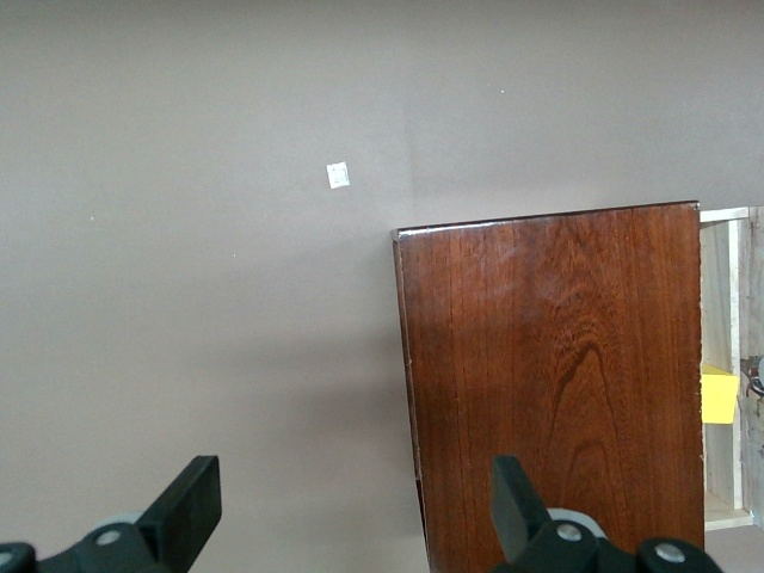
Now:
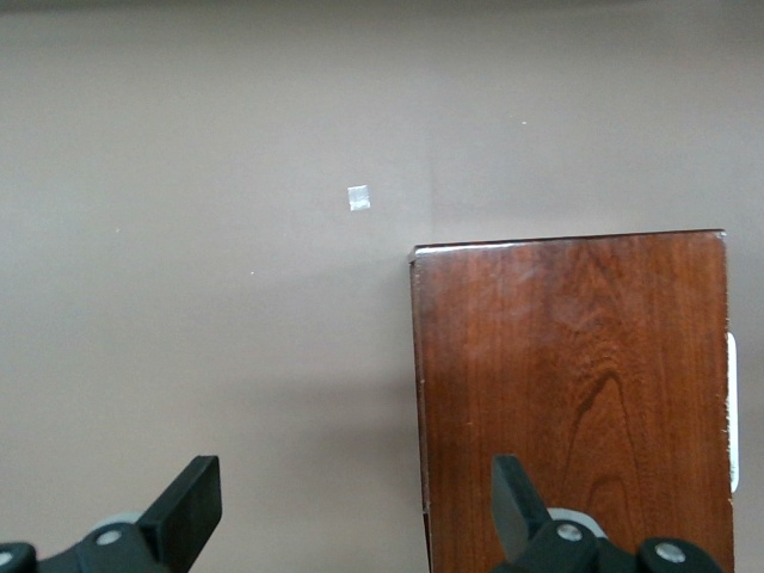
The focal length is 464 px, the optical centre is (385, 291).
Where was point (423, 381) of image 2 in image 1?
[410, 361]
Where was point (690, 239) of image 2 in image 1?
[666, 211]
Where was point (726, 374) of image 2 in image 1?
[699, 340]
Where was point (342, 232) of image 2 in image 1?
[323, 210]
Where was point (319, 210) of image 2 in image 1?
[298, 189]
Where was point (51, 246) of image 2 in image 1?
[24, 237]
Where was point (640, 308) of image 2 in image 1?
[619, 281]
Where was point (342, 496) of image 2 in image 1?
[336, 467]
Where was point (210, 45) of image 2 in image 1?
[174, 18]
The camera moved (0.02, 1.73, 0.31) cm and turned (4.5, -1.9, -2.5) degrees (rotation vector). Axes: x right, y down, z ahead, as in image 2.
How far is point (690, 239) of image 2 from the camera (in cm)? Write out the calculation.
In image 1: (666, 211)
Lens distortion: small
With the camera's turn undone = (666, 211) rotated by (-4.5, 1.9, 2.5) degrees = (687, 260)
Shift in y = 260 - 239 = 21 px
Pixels from centre = 260 - 291 = -31 px
Depth = (focal length * move down - pixels from centre * move ahead) / shift = (464 * 1.73 - (-31) * 0.31) / 21 = (802.72 - (-9.61)) / 21 = 812.33 / 21 = 38.7 cm
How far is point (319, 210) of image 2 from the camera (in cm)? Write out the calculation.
In image 1: (298, 189)
Lens distortion: small
With the camera's turn undone = (298, 189) rotated by (-4.5, 1.9, 2.5) degrees = (319, 224)
Shift in y = 224 - 210 = 14 px
Pixels from centre = 224 - 291 = -67 px
Depth = (focal length * move down - pixels from centre * move ahead) / shift = (464 * 1.73 - (-67) * 0.31) / 14 = (802.72 - (-20.77)) / 14 = 823.49 / 14 = 58.8 cm
